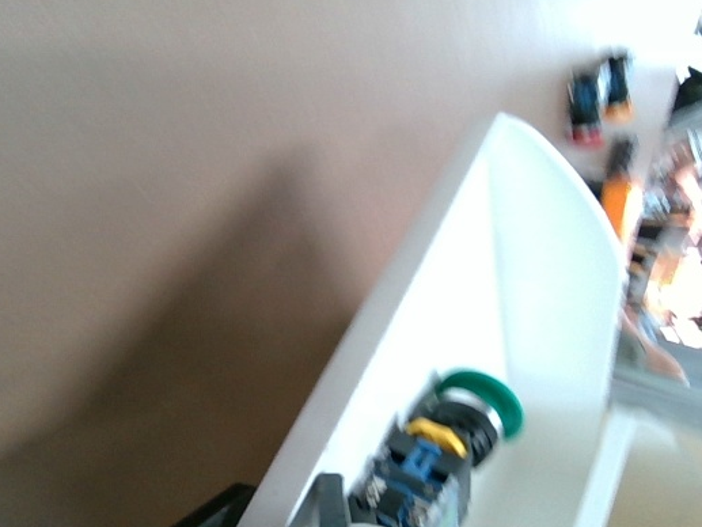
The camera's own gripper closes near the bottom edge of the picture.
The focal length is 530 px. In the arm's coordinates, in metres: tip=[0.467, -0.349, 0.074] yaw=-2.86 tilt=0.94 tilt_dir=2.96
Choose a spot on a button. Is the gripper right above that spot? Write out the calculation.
Button: at (456, 433)
Spot straight below the gripper: (135, 405)
Offset right in the image: about 0.097 m
Offset up in the image: about -0.029 m
Image right, in the arm's axes = (cos(yaw), sin(yaw)) = (cos(-2.86), sin(-2.86)) = (-0.961, -0.278)
Image up, in the arm's axes = (-sin(yaw), cos(yaw)) = (0.278, -0.961)
Move = offset right * image right + offset up * image up = 0.097 * (-0.961, -0.278) + (-0.029) * (0.278, -0.961) = (-0.101, 0.001) m
Goal = tip + move = (0.467, -0.349) + (-0.101, 0.001) = (0.366, -0.348) m
Length of the move = sqrt((-0.101)^2 + 0.001^2) = 0.101 m
Lined up (within 0.02 m)? 0.101 >= 0.02, so no
